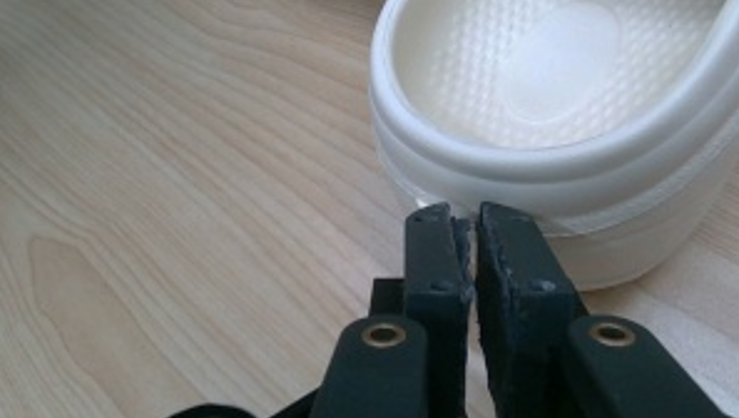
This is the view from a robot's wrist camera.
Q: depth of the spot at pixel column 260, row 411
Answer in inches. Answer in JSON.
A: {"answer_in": 6.1}
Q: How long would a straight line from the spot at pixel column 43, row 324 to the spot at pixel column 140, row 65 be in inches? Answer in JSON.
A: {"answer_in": 4.6}
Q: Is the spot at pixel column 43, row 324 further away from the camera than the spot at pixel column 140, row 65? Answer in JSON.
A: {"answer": false}
